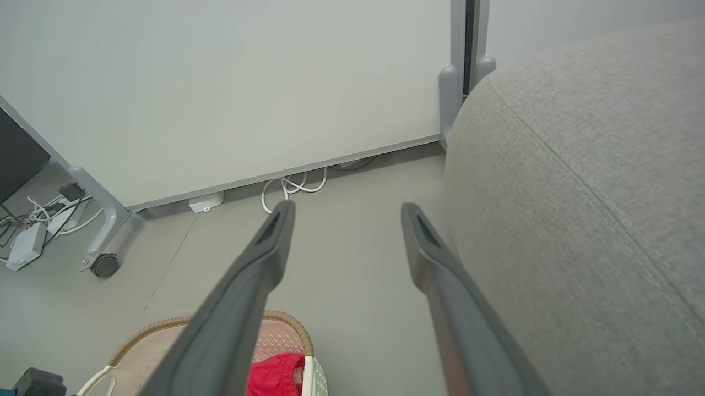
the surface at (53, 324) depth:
62.6 centimeters
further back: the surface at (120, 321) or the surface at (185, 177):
the surface at (185, 177)
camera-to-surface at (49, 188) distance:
132.2 centimeters
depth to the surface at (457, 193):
34.0 centimeters
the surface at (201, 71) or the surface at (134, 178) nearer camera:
the surface at (201, 71)
